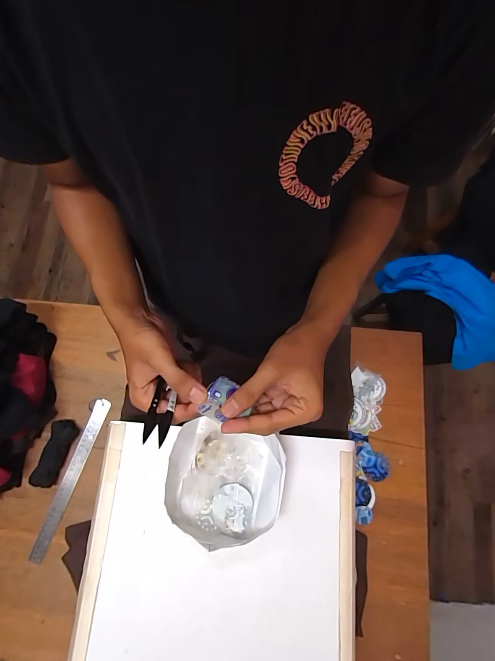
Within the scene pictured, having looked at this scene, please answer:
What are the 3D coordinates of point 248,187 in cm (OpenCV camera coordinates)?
(0.2, -20.5, 44.3)

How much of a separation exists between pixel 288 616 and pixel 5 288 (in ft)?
5.86

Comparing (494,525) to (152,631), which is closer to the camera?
(152,631)

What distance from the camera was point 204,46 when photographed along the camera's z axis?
0.37m

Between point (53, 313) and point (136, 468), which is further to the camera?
point (53, 313)

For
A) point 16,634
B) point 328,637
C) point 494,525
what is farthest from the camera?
point 494,525

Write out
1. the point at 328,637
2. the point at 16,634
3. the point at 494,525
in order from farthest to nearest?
the point at 494,525 > the point at 16,634 > the point at 328,637

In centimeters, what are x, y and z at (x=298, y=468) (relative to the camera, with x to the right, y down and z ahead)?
(8.1, 21.9, 49.0)

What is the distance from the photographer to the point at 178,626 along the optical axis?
0.45 m

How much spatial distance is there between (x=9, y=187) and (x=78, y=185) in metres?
1.75

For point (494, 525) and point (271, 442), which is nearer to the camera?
point (271, 442)

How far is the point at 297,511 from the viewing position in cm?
47.5

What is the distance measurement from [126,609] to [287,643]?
236 mm

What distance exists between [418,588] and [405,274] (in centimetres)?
75.3

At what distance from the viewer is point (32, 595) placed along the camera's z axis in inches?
23.30

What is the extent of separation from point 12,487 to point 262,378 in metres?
0.65

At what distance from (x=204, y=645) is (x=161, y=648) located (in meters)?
0.06

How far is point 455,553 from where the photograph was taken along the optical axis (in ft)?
4.40

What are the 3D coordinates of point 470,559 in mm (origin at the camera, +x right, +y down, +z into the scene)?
(967, 994, 1338)

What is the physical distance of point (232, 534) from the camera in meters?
0.45

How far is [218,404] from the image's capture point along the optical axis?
31.0 centimetres

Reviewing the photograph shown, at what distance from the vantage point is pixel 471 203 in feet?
4.83

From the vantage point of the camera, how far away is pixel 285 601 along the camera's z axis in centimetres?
45.1
